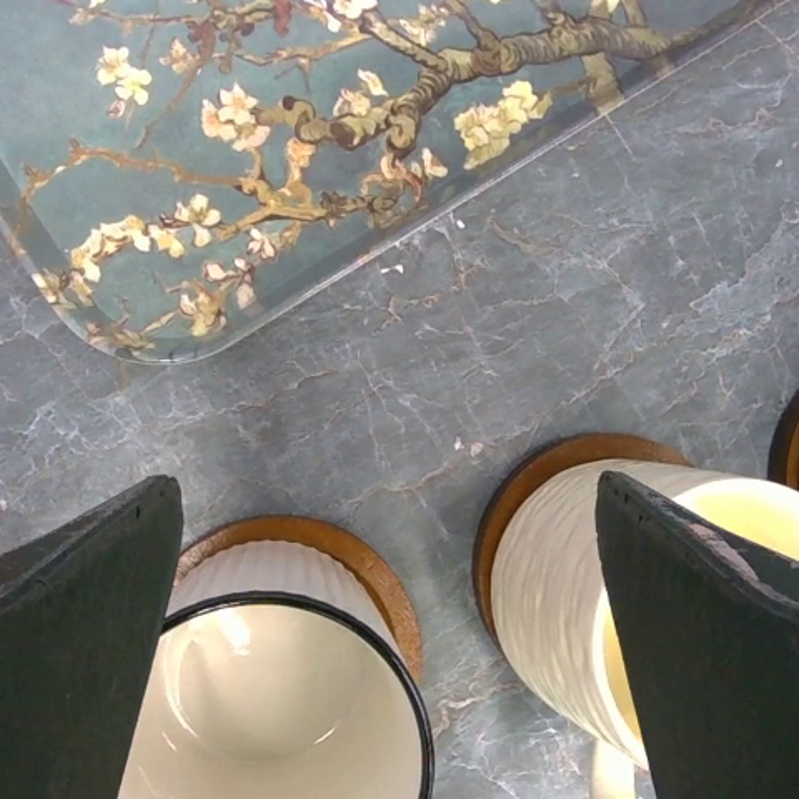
Q1. Is the orange-brown coaster seen at 317,533 to the gripper's left or to its right?
A1. left

Q2. How much more forward travel do the fingers need to be level with the orange-brown coaster seen at 317,533 (cm)? Digits only.
A2. 5.4

Q3. Along the viewing direction, how far away is the white cup seen at 282,716 (cm)? Digits only.
A3. 26.4

Q4. Find the left/right offset of the white cup seen at 282,716 relative to the tips of the gripper. I need it in cm.
A4. left 3.9

